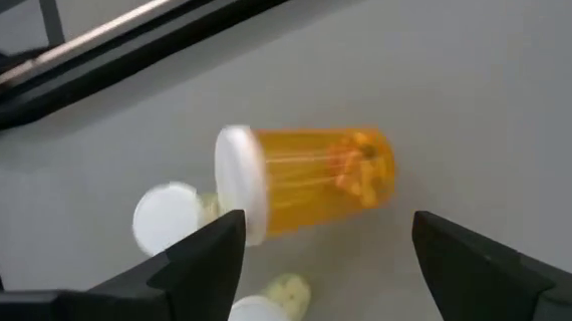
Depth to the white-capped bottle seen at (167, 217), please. 0.117 m
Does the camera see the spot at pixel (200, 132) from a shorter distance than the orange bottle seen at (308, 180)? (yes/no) No
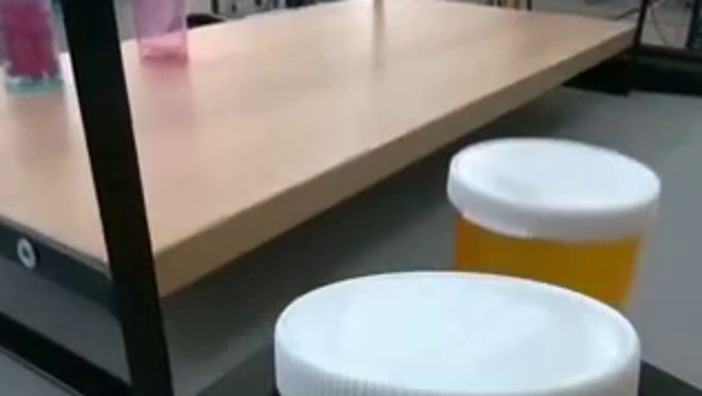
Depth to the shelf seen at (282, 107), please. 0.276 m
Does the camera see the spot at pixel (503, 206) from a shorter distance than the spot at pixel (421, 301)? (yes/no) No
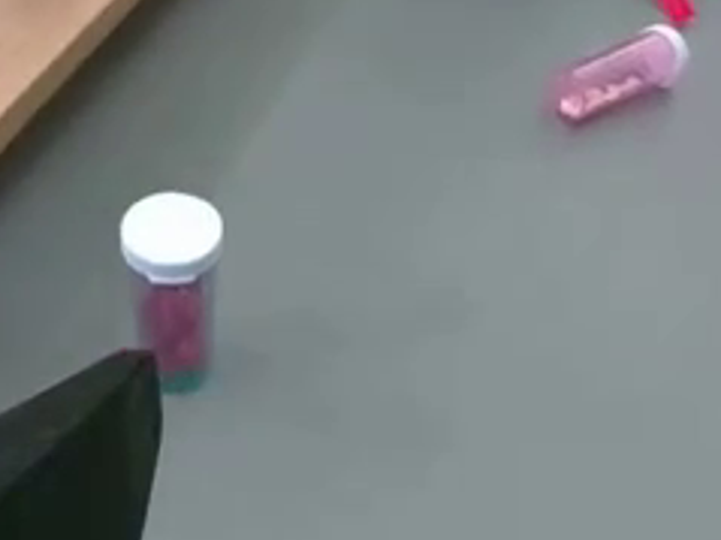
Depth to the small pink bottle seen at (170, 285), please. 0.257 m
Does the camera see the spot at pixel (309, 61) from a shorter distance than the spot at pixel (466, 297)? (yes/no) No
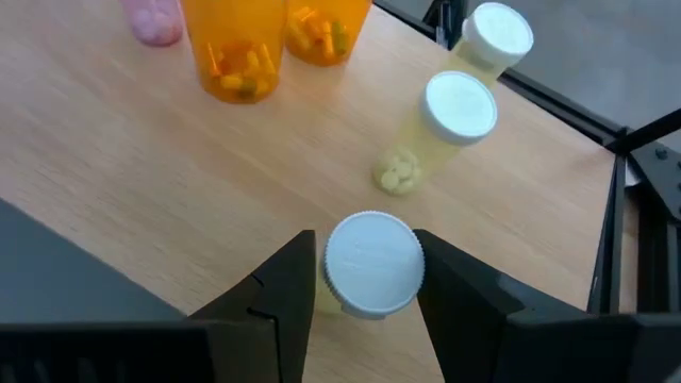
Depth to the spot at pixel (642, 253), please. 0.232 m
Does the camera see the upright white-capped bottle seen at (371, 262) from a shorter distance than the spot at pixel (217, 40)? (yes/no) Yes
